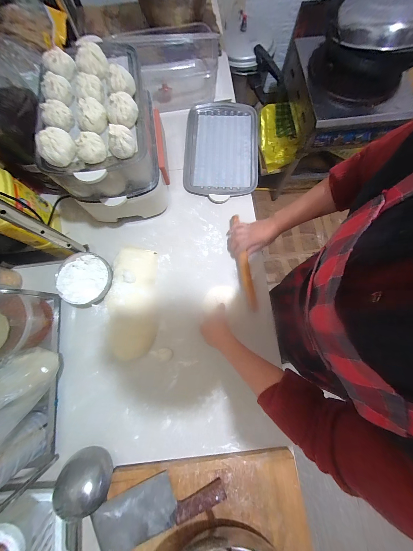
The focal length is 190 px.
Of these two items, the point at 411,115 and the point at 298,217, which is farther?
the point at 411,115

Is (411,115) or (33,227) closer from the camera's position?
(33,227)

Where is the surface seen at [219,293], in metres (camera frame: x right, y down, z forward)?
(0.036, 0.049, 0.532)

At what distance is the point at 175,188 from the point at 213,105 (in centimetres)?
35.7

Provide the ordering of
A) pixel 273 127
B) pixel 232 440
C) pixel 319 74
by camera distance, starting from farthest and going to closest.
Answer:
pixel 273 127, pixel 319 74, pixel 232 440

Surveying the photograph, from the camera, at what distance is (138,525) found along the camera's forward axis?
0.40 m

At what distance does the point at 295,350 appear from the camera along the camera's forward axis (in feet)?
1.75

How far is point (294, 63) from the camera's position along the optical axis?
105.8 cm

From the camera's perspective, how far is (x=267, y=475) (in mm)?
446

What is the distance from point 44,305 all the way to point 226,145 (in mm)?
738

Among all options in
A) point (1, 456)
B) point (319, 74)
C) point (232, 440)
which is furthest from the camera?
point (319, 74)

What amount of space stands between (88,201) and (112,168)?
0.477 ft

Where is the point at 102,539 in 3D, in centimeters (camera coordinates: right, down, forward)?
(-21.9, 55.9, 40.2)

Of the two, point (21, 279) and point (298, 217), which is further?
point (21, 279)

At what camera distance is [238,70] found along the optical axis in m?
0.92

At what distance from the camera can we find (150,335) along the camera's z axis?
0.50 metres

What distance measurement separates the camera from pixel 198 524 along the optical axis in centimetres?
41.0

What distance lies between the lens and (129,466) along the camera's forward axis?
0.45 m

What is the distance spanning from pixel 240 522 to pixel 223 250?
2.086 ft

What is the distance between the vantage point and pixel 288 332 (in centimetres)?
55.9

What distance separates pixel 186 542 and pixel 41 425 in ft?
1.28

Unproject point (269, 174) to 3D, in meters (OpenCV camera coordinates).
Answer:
(0.453, -0.722, 1.355)

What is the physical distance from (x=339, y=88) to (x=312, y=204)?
852 millimetres
